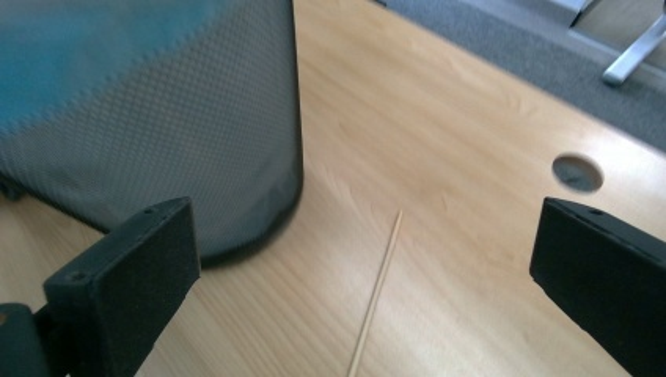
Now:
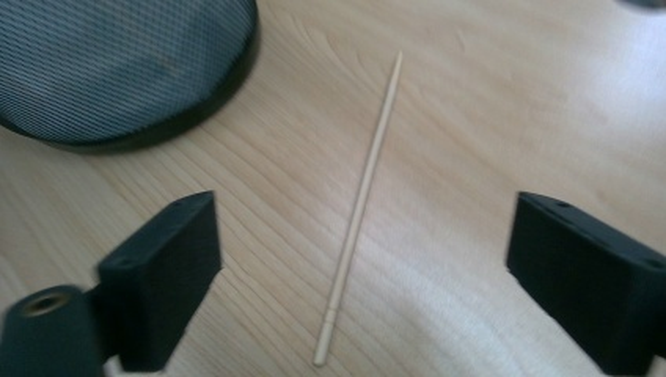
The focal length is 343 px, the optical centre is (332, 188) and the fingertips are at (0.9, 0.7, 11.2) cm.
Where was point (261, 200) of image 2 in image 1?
[299, 317]
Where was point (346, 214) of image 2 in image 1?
[356, 335]
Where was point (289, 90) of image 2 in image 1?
[321, 231]
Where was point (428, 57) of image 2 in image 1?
[420, 214]
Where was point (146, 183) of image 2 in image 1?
[220, 295]
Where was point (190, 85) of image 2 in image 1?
[253, 223]
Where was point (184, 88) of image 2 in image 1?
[249, 224]
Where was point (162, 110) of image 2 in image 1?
[234, 239]
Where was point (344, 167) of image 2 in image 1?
[356, 299]
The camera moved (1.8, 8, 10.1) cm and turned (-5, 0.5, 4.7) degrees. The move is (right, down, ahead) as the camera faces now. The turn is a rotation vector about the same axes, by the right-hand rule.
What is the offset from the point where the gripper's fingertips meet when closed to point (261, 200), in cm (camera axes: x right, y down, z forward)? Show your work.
Match in image 1: (299, 317)
Lens distortion: small
Without the rotation = (299, 317) rotated by (5, -0.5, -4.7) degrees = (306, 286)
Parallax in y = 286 − 200 = 86 px
Pixels from centre = 286 − 188 = 98 px
Depth = (focal length × move down − pixels from centre × move ahead) ÷ parallax = (343 × 8 − 98 × 10.1) ÷ 86 = (2744 − 989.8) ÷ 86 = 1754.2 ÷ 86 = 20.4 cm
Right of the camera = (x − centre x) × depth ÷ focal length = (261 − 332) × 20.4 ÷ 343 = -4.2 cm
Down from the camera = (y − centre y) × depth ÷ focal length = (200 − 188) × 20.4 ÷ 343 = 0.7 cm
From the fingertips = (right, down, depth) − fingertips = (-4.2, 0.7, 20.4) − (0.9, 0.7, 11.2) = (-5.1, 0.0, 9.2) cm
Is that point where the fingertips would close? no
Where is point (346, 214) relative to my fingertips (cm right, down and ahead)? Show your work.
Match in image 1: (356, 335)
Lens distortion: small
Without the rotation = (356, 335) rotated by (5, -0.5, -4.7) degrees = (363, 298)
Parallax in y = 298 − 214 = 84 px
Pixels from centre = 298 − 188 = 110 px
Depth = (focal length × move down − pixels from centre × move ahead) ÷ parallax = (343 × 8 − 110 × 10.1) ÷ 84 = (2744 − 1111) ÷ 84 = 1633 ÷ 84 = 19.4 cm
Right of the camera = (x − centre x) × depth ÷ focal length = (346 − 332) × 19.4 ÷ 343 = 0.8 cm
Down from the camera = (y − centre y) × depth ÷ focal length = (214 − 188) × 19.4 ÷ 343 = 1.5 cm
From the fingertips = (right, down, depth) − fingertips = (0.8, 1.5, 19.4) − (0.9, 0.7, 11.2) = (-0.1, 0.8, 8.2) cm
Is that point where the fingertips would close? no
